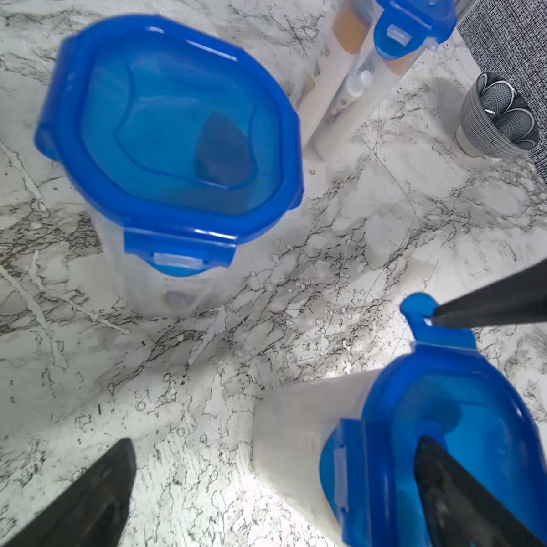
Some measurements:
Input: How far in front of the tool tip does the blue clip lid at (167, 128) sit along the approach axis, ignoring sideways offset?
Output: around 4.6 cm
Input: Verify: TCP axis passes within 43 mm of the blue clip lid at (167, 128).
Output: nope
